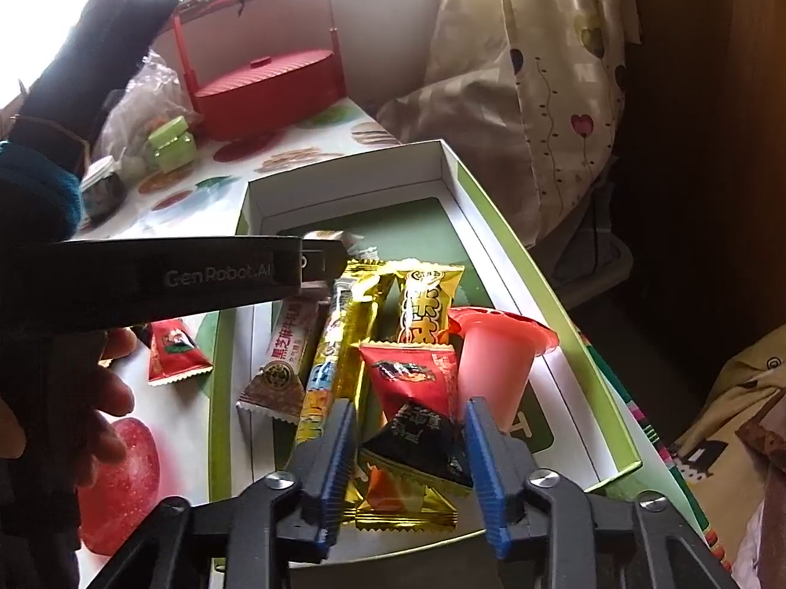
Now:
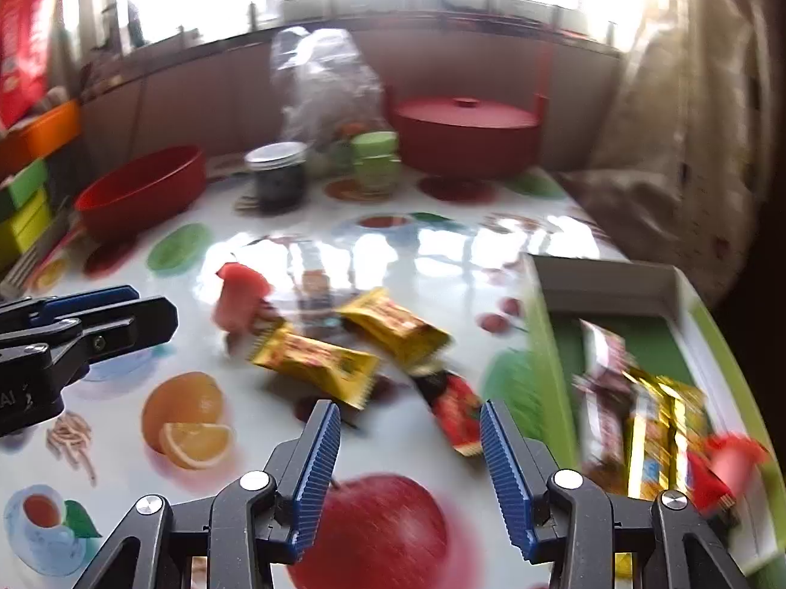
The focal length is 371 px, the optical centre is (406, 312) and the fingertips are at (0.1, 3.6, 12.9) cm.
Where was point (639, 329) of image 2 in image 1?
[402, 217]
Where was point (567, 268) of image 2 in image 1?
[298, 181]
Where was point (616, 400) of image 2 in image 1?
[322, 304]
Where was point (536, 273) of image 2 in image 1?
[249, 197]
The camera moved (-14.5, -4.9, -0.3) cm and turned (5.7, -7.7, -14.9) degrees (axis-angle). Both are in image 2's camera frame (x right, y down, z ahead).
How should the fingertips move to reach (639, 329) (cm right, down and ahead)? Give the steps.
In image 1: (402, 217)
Lens distortion: too large to triangulate
Depth by eye: about 25.3 cm
Right of the camera: about 18.6 cm
Down from the camera: about 1.3 cm
From the fingertips = (right, down, depth) - fingertips = (18.6, 1.3, 25.3) - (0.1, 3.6, 12.9) = (18.5, -2.3, 12.4) cm
Would closing now pinch that exact spot? no
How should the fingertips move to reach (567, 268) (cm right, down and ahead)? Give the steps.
In image 1: (298, 181)
Lens distortion: too large to triangulate
Depth by eye: about 26.8 cm
Right of the camera: about 12.5 cm
Down from the camera: about -3.4 cm
From the fingertips = (right, down, depth) - fingertips = (12.5, -3.4, 26.8) - (0.1, 3.6, 12.9) = (12.4, -7.0, 13.9) cm
Would closing now pinch that exact spot? no
